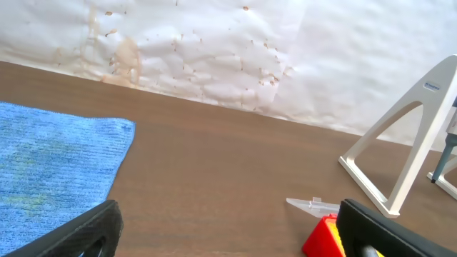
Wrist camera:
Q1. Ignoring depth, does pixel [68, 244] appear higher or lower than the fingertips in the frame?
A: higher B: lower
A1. B

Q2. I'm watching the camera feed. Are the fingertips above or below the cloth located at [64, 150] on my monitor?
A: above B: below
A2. B

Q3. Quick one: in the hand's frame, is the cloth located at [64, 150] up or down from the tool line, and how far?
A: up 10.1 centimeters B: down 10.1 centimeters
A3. B

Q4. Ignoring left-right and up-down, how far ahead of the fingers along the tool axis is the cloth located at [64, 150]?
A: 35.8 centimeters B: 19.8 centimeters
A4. B

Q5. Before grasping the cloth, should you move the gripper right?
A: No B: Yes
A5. A

